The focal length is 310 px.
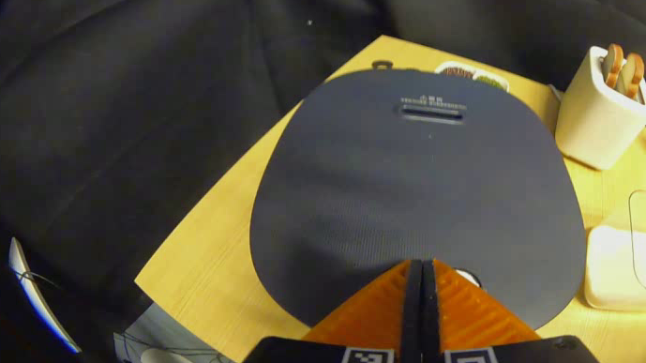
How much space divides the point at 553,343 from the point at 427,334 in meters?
0.042

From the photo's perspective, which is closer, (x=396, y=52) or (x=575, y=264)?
(x=575, y=264)

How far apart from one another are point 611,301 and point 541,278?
272 mm

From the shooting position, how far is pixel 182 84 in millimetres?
719

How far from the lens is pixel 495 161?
18.1 centimetres

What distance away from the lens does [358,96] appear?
22.7 centimetres

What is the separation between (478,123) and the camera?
200 millimetres

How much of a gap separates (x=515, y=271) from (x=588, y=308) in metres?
0.280

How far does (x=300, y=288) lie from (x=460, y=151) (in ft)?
0.478

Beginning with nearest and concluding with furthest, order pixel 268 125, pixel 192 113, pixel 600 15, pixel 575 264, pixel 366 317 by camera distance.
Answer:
pixel 366 317, pixel 575 264, pixel 600 15, pixel 192 113, pixel 268 125

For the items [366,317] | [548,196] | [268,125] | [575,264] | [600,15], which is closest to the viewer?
[366,317]

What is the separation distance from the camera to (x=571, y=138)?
376 mm

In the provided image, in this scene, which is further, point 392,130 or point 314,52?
point 314,52

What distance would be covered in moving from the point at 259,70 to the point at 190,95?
260mm

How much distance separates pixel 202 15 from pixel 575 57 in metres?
0.971

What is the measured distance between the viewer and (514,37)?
523 millimetres

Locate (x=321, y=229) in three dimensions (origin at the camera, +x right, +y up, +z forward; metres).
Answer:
(-0.002, -0.032, 0.178)

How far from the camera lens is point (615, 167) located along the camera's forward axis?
36.5 centimetres

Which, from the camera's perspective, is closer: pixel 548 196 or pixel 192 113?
pixel 548 196

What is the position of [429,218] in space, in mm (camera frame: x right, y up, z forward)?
(62, -26, 169)

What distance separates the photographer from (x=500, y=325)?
8.2 centimetres

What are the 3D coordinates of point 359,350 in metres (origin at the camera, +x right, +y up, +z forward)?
(0.006, -0.058, 0.077)

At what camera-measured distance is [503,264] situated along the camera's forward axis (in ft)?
0.478
